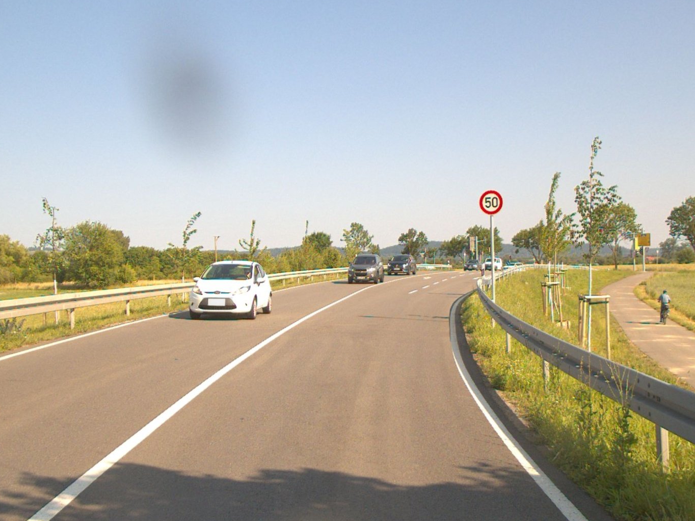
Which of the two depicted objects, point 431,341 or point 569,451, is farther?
point 431,341

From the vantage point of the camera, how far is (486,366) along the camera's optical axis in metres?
12.2

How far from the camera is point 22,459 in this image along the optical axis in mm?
6171

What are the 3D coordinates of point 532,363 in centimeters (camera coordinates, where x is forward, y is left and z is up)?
(1152, -258, -138)

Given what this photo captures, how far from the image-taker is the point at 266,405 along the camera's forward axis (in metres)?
8.65

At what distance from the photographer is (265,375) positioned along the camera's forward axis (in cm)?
1082

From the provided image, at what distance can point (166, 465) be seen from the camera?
19.9 feet

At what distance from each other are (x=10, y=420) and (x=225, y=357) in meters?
5.21

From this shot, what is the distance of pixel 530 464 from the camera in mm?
6380

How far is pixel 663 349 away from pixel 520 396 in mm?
21429

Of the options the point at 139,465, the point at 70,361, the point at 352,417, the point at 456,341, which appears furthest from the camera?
the point at 456,341

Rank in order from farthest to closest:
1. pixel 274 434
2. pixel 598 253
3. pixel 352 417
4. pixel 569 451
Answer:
1. pixel 598 253
2. pixel 352 417
3. pixel 274 434
4. pixel 569 451

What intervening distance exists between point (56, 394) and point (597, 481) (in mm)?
5967

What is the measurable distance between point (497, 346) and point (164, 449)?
336 inches

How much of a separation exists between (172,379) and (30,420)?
276 cm

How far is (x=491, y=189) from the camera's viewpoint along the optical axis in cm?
2035

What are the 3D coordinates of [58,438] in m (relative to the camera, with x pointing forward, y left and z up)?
(6.93, 2.45, -1.44)

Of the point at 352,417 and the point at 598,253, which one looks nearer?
the point at 352,417

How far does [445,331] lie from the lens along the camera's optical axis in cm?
1812

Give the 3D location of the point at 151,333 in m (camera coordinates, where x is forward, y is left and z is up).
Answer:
(16.62, 3.97, -1.42)

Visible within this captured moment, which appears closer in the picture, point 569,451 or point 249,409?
point 569,451

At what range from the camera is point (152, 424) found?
7.58 meters

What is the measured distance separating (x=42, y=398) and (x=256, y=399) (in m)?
2.30
